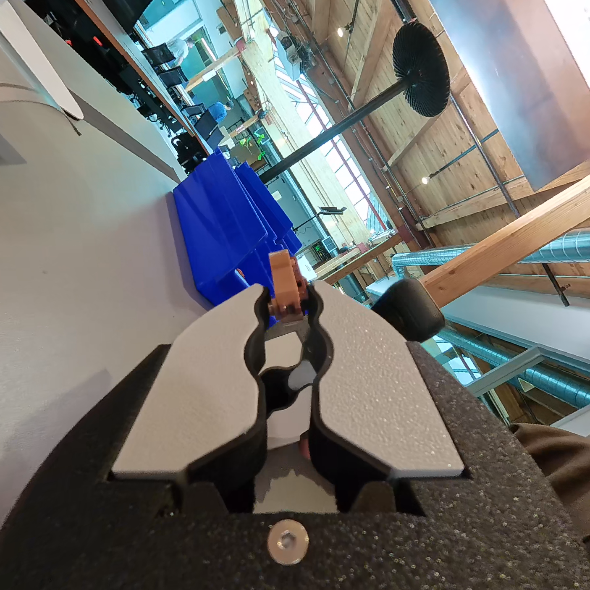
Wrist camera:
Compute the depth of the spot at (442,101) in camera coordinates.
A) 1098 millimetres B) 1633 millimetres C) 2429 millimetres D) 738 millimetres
B
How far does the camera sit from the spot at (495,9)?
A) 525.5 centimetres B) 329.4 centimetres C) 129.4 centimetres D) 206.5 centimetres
D
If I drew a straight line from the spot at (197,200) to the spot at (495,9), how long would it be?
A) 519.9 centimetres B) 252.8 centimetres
B
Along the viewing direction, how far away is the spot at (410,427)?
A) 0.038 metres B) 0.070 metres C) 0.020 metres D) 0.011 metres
B
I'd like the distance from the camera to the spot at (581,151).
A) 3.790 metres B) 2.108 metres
B
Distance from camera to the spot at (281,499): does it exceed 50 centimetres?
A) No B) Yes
A
